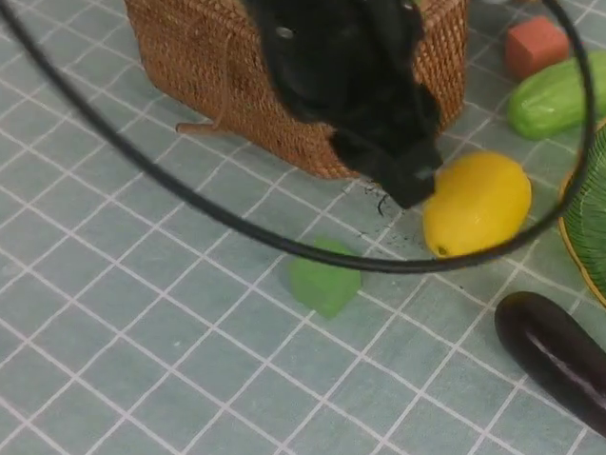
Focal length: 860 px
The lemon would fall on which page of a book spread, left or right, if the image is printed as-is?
right
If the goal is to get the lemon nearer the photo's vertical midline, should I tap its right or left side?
right
